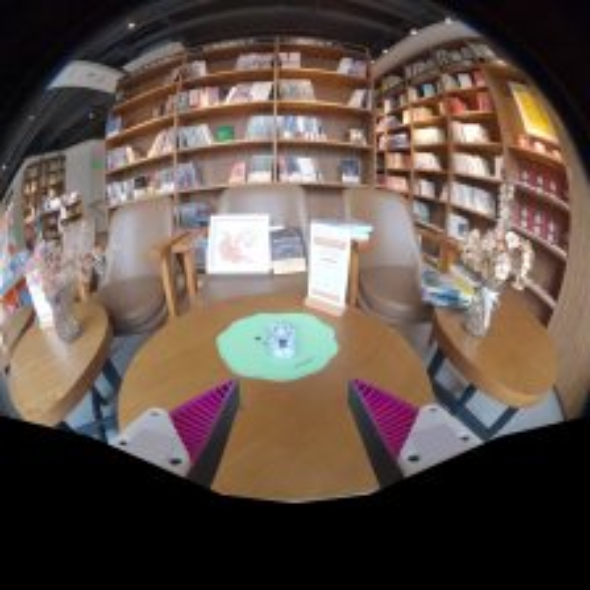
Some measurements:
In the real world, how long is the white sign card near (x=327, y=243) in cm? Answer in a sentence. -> At its longest, the white sign card near (x=327, y=243) measures roughly 18.5 centimetres.
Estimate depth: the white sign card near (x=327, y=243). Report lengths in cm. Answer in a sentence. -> Measured from the camera, the white sign card near (x=327, y=243) is 52.4 centimetres away.
